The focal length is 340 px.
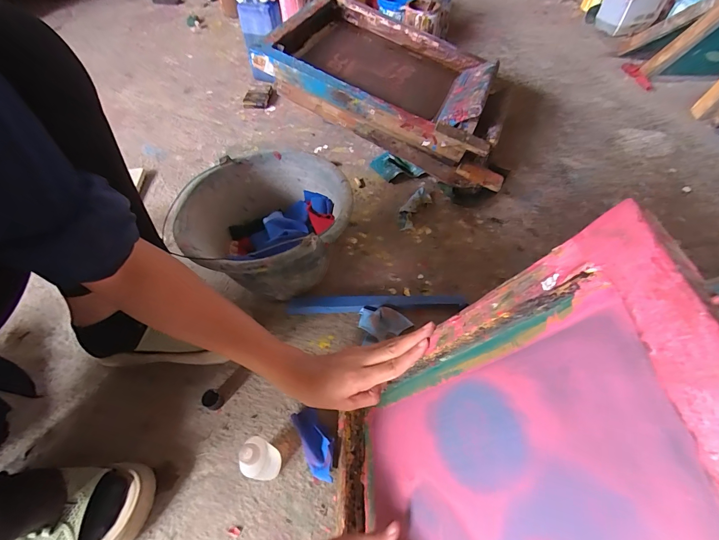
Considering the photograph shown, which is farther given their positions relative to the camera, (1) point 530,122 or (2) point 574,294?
(1) point 530,122

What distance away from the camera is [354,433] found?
434mm

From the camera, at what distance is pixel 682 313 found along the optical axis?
157 mm

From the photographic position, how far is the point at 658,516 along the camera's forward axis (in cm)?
16.9

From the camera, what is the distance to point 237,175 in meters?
0.57

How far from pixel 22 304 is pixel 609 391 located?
81.6 cm

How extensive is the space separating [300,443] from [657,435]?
15.30 inches

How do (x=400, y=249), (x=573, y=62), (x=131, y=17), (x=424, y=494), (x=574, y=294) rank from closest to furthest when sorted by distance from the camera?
(x=574, y=294) → (x=424, y=494) → (x=400, y=249) → (x=573, y=62) → (x=131, y=17)

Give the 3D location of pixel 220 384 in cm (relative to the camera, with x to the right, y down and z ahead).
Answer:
(-20.5, 16.8, 50.0)

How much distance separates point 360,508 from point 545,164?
2.592 feet

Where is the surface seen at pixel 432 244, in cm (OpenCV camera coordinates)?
(14.1, -4.8, 65.2)

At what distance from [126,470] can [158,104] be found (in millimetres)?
946

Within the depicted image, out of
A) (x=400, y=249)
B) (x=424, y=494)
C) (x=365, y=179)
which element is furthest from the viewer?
(x=365, y=179)

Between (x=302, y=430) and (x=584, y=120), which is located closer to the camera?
(x=302, y=430)

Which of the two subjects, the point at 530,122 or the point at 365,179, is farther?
the point at 530,122

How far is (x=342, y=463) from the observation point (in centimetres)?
41.0

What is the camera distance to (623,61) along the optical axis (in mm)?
1084

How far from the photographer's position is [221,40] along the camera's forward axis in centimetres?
117.5

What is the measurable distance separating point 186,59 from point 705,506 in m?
1.44

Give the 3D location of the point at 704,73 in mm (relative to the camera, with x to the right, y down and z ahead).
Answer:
(972, -554, 958)

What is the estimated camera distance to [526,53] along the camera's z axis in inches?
44.81

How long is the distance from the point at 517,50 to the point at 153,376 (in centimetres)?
140.5

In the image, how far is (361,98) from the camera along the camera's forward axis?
2.099ft
